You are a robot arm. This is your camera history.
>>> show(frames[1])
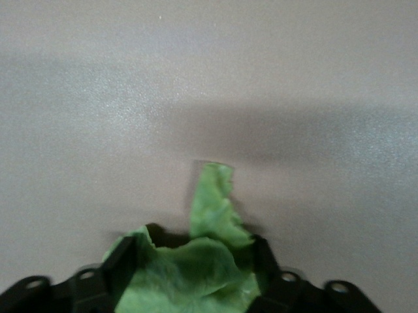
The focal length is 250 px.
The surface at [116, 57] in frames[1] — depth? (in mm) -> 137 mm
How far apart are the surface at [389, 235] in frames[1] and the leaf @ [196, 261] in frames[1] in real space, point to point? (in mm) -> 112 mm
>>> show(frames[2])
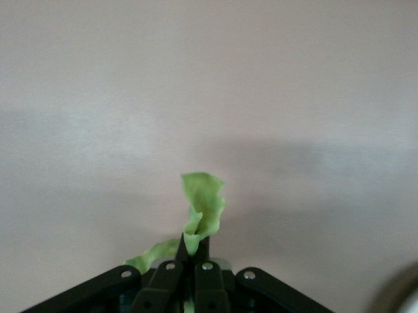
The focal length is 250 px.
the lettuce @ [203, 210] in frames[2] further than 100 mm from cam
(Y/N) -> Y
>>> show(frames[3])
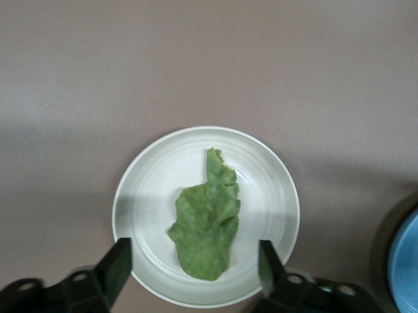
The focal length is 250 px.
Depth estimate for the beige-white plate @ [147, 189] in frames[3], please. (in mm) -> 271 mm
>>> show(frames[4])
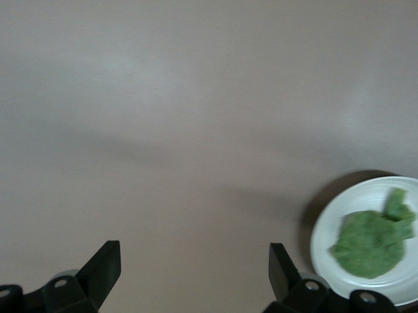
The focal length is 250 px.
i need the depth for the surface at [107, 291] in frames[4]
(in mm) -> 133 mm
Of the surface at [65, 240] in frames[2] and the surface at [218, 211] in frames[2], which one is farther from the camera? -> the surface at [65, 240] in frames[2]
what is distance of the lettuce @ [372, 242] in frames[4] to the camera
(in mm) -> 357 mm
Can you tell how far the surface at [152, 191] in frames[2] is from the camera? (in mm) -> 258 mm
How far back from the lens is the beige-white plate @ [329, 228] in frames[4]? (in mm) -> 362 mm
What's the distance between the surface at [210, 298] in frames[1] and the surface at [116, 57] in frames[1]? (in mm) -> 145 mm
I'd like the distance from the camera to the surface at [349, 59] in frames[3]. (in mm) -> 290 mm
